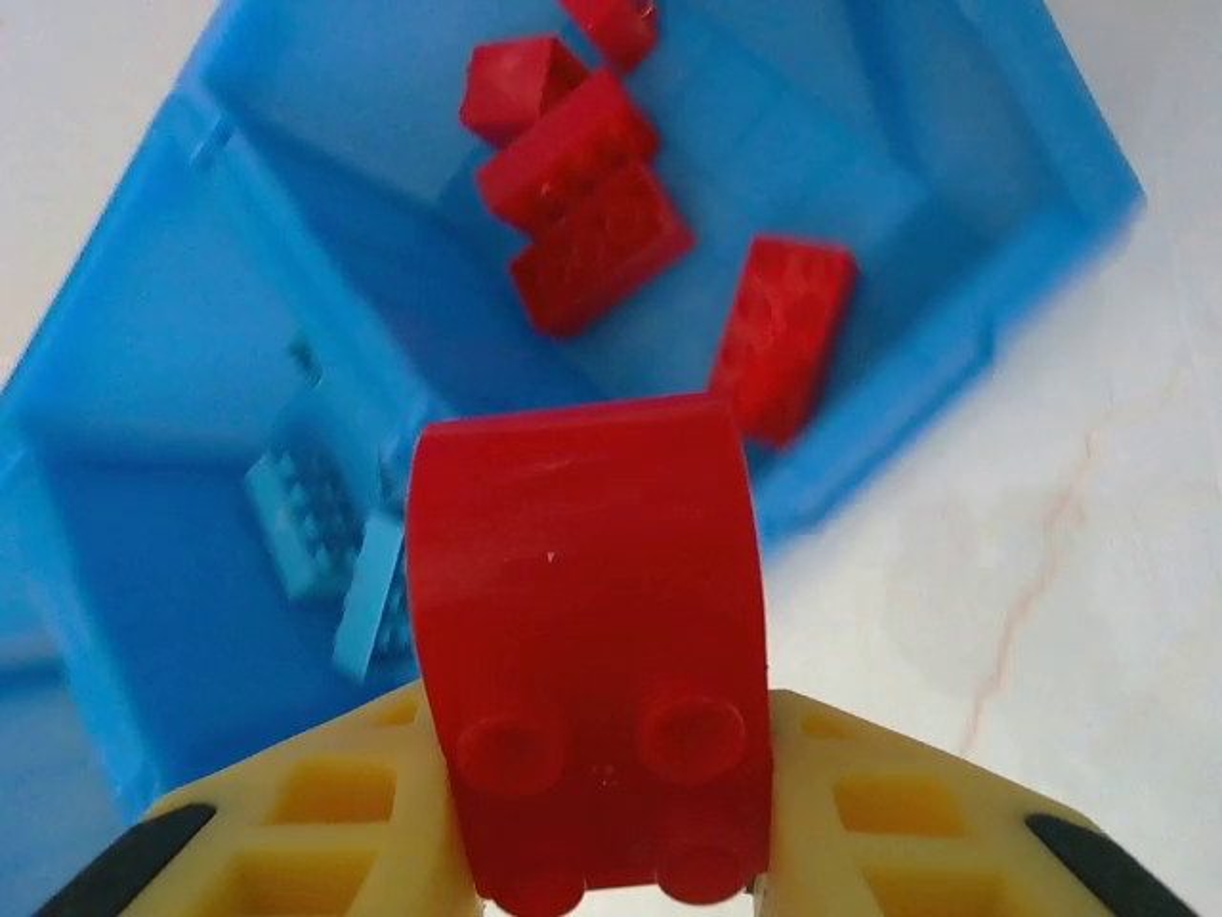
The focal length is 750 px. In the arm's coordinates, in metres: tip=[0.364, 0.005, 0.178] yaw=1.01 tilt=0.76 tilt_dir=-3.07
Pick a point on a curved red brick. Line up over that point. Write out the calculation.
Curved red brick: at (583, 633)
Going straight down, the gripper lands at: (868, 621)
Gap right in the image ≈ 0.013 m (measured in the arm's xy plane; from this camera angle, the point appears left of the landing spot)
Gap up in the image ≈ 0.015 m
Image right, in the arm's axes = (cos(yaw), sin(yaw)) = (cos(1.01), sin(1.01)) = (0.532, 0.847)
Image up, in the arm's axes = (-sin(yaw), cos(yaw)) = (-0.847, 0.532)
Move = gap right * image right + gap up * image up = 0.013 * (0.532, 0.847) + 0.015 * (-0.847, 0.532) = (-0.006, 0.019) m
Target = tip + move = (0.364, 0.005) + (-0.006, 0.019) = (0.358, 0.024) m
Length of the move = sqrt((-0.006)^2 + 0.019^2) = 0.01992 m
Already lined up (within 0.02 m)? 0.01992 < 0.02, so yes
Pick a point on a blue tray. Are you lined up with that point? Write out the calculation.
Blue tray: at (1003, 251)
Going straight down, the gripper lands at: (868, 621)
Gap right in the image ≈ 0.044 m
Gap up in the image ≈ 0.093 m
Image right, in the arm's axes = (cos(yaw), sin(yaw)) = (cos(1.01), sin(1.01)) = (0.532, 0.847)
Image up, in the arm's axes = (-sin(yaw), cos(yaw)) = (-0.847, 0.532)
Move = gap right * image right + gap up * image up = 0.044 * (0.532, 0.847) + 0.093 * (-0.847, 0.532) = (-0.055, 0.087) m
Target = tip + move = (0.364, 0.005) + (-0.055, 0.087) = (0.309, 0.092) m
Length of the move = sqrt((-0.055)^2 + 0.087^2) = 0.103 m
Lined up (within 0.02 m)? 0.103 >= 0.02, so no
